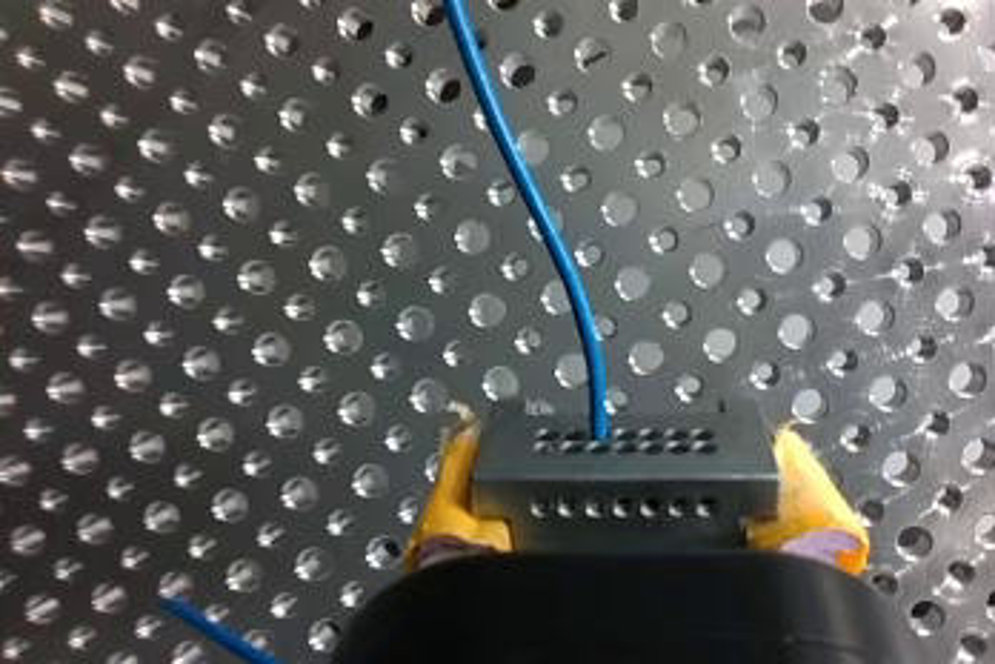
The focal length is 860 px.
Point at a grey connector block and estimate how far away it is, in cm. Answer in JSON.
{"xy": [653, 490], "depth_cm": 11.5}
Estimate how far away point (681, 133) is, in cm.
22.7
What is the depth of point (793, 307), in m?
0.226
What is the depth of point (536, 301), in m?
0.230
